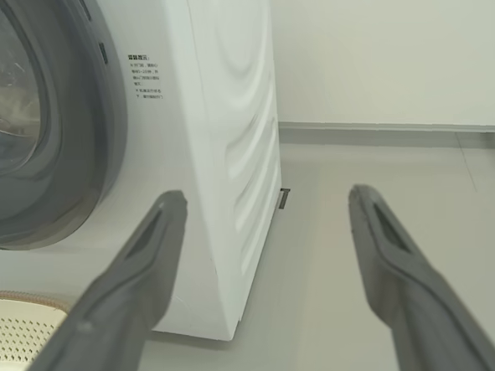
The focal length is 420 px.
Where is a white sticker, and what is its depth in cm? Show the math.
Pixel: (142, 66)
Opposite edges: (143, 55), (147, 99)
Span in the image = sqrt((147 - 143)^2 + (99 - 55)^2) = 44 px
True span ≈ 4.5 cm
Distance = focal length * true span / span in the image = 420 * 4.5 / 44 = 43.0 cm
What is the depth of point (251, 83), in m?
0.659
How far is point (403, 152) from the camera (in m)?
1.138
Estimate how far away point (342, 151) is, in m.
1.168
